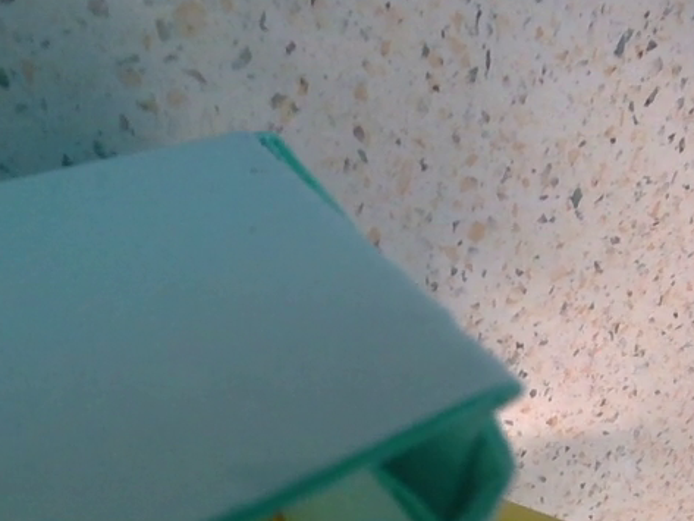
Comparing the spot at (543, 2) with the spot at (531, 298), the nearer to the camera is the spot at (543, 2).
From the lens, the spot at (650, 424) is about 171mm away.
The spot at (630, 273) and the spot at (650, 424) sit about 57mm from each other.
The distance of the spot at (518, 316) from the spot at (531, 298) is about 5mm.
